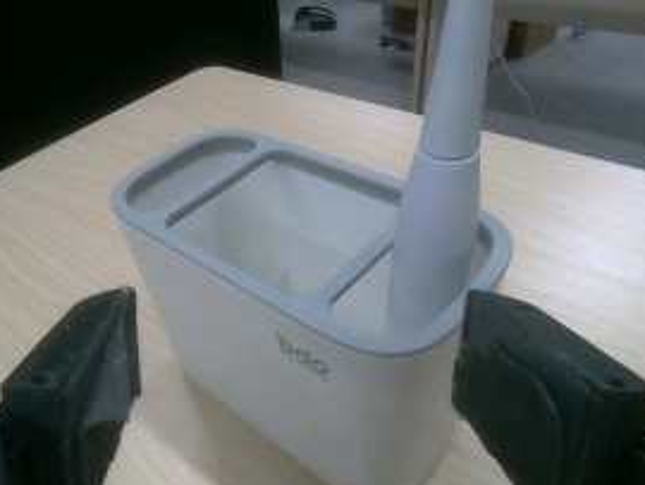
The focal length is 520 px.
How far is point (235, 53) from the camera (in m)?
1.31
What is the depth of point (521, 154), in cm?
39.3
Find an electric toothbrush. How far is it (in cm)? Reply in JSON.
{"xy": [438, 206], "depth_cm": 14.3}
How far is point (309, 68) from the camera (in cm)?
212.4
